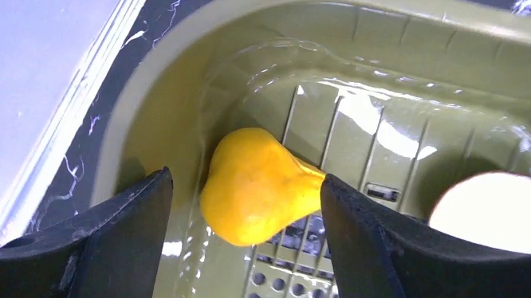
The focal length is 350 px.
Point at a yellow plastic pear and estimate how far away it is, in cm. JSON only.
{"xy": [261, 190], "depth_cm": 19.8}
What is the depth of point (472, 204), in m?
0.214
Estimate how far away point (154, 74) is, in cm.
10.7
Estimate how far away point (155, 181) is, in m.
0.130
